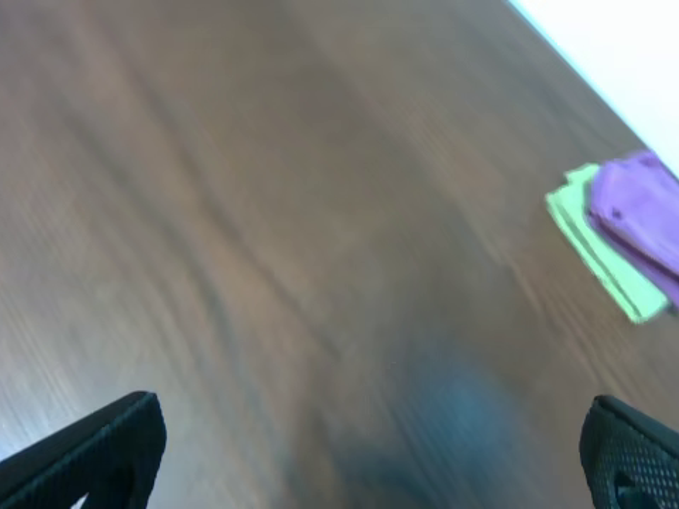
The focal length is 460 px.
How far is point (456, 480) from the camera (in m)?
0.32
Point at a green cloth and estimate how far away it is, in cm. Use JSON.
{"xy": [642, 301], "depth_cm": 43.7}
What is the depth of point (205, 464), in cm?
27.4
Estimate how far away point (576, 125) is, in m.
0.56
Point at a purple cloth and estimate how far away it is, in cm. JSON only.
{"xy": [650, 218], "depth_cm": 41.8}
